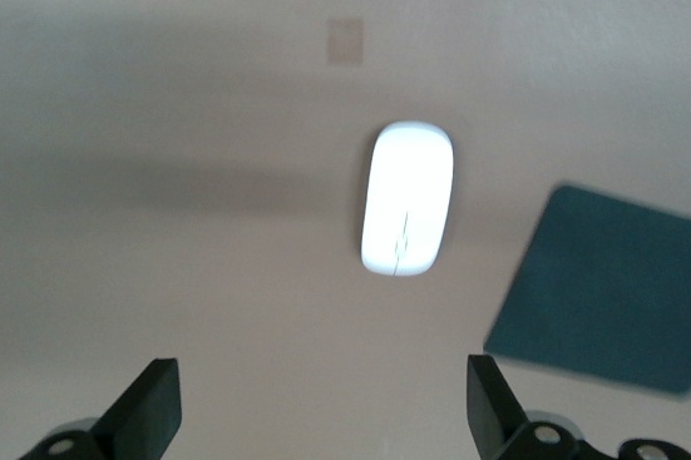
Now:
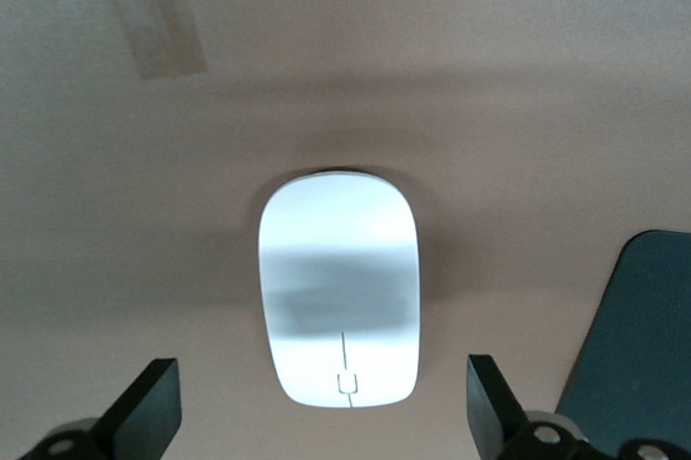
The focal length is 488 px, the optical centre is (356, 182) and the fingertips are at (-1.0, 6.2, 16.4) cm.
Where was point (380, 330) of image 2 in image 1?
[425, 218]
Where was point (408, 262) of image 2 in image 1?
[447, 182]
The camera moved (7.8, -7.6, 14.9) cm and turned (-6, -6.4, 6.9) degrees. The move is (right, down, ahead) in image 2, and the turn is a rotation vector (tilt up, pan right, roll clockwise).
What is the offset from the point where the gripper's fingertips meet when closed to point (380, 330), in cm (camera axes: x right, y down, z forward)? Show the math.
Same point in image 1: (425, 218)
Lens distortion: small
With the camera's turn undone = (425, 218) rotated by (6, 6.4, -6.9) degrees = (482, 155)
Disparity in y = 155 - 330 = -175 px
Pixels from centre = 155 - 182 = -27 px
Depth = (focal length × move down - pixels from centre × move ahead) / disparity = (488 × (-7.6) - (-27) × 14.9) / (-175) = (-3708.8 - (-402.3)) / (-175) = -3306.5 / (-175) = 18.9 cm
Right of the camera = (x - centre x) × depth / focal length = (380 - 356) × 18.9 / 488 = 0.9 cm
Down from the camera = (y - centre y) × depth / focal length = (330 - 182) × 18.9 / 488 = 5.7 cm
Offset = (right, down, depth) - fingertips = (0.9, 5.7, 18.9) - (-1.0, 6.2, 16.4) = (1.9, -0.5, 2.5) cm
Would closing now pinch that exact spot? no
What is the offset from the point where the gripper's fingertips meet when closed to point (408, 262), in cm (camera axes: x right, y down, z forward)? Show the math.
Same point in image 1: (447, 182)
Lens distortion: small
With the camera's turn undone = (447, 182) rotated by (6, 6.4, -6.9) degrees = (502, 115)
Disparity in y = 115 - 262 = -147 px
Pixels from centre = 115 - 182 = -67 px
Depth = (focal length × move down - pixels from centre × move ahead) / disparity = (488 × (-7.6) - (-67) × 14.9) / (-147) = (-3708.8 - (-998.3)) / (-147) = -2710.5 / (-147) = 18.4 cm
Right of the camera = (x - centre x) × depth / focal length = (408 - 356) × 18.4 / 488 = 2.0 cm
Down from the camera = (y - centre y) × depth / focal length = (262 - 182) × 18.4 / 488 = 3.0 cm
Offset = (right, down, depth) - fingertips = (2.0, 3.0, 18.4) - (-1.0, 6.2, 16.4) = (3.0, -3.2, 2.0) cm
Would closing now pinch that exact spot? no
